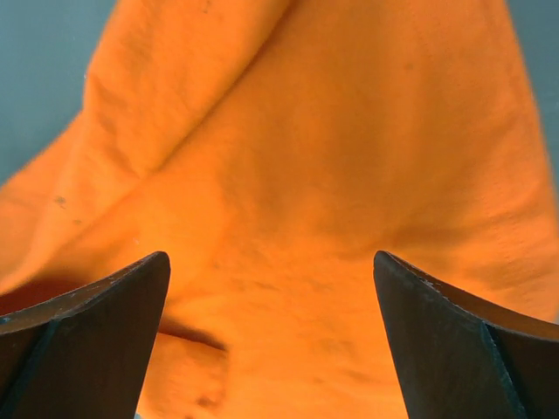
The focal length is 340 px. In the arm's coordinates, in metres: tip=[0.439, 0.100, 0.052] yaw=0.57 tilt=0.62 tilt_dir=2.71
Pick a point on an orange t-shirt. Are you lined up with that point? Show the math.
Orange t-shirt: pixel (287, 217)
Where the gripper would land if lowered vertically: (294, 231)
Error right in the image: about -0.003 m
Error up in the image: about 0.006 m
Image right, in the arm's axes = (cos(yaw), sin(yaw)) = (cos(0.57), sin(0.57)) = (0.842, 0.540)
Image up, in the arm's axes = (-sin(yaw), cos(yaw)) = (-0.540, 0.842)
Move = error right * image right + error up * image up = -0.003 * (0.842, 0.540) + 0.006 * (-0.540, 0.842) = (-0.006, 0.003) m
Goal = tip + move = (0.439, 0.100) + (-0.006, 0.003) = (0.433, 0.103) m
Length of the move = sqrt((-0.006)^2 + 0.003^2) = 0.007 m
Lined up (within 0.02 m)? 0.007 < 0.02, so yes
